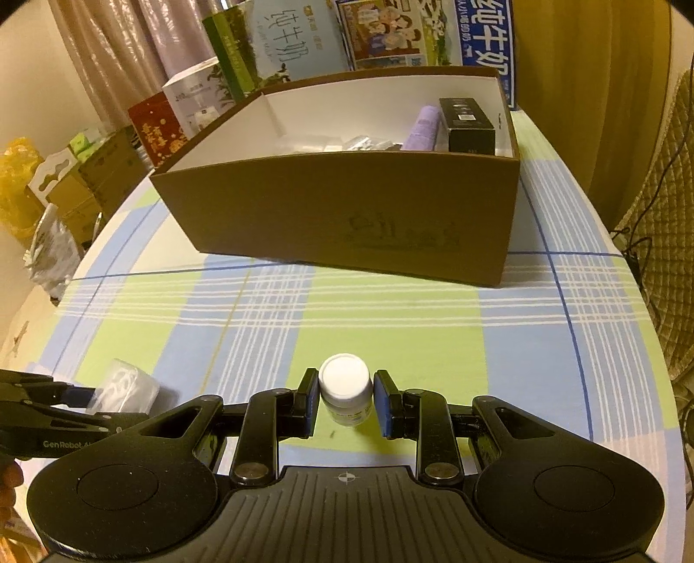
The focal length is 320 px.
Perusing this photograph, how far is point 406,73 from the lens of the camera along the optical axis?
32.5 cm

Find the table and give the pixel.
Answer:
[390,329]

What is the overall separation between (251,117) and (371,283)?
1.044 feet

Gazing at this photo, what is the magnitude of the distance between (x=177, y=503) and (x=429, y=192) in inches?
8.02

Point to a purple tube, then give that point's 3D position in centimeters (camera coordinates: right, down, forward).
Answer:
(423,130), at (9.0, -20.0, 33.8)

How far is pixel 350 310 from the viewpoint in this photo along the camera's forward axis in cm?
26.7

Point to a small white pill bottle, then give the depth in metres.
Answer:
(345, 387), 0.130 metres

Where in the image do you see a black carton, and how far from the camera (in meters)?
[466, 123], 0.248 meters

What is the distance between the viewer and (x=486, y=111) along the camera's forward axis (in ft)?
1.068

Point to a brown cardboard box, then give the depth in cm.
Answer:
(347, 221), 24.4 cm

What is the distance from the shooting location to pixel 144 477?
0.047 meters

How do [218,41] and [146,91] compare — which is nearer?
[218,41]

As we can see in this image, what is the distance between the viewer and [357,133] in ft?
1.386

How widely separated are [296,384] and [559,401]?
191 millimetres

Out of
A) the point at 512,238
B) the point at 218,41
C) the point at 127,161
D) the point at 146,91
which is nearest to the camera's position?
the point at 512,238

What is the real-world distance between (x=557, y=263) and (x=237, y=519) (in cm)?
29.9

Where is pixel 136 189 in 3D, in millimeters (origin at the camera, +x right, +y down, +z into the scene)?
(-460, -243, 574)

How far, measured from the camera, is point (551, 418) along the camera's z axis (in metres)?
0.174

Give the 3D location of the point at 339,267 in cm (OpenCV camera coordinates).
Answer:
(-0.6, -3.0, 30.0)

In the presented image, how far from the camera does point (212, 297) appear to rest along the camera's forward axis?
315 millimetres

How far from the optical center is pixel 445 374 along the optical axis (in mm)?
215

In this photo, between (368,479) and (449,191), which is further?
(449,191)
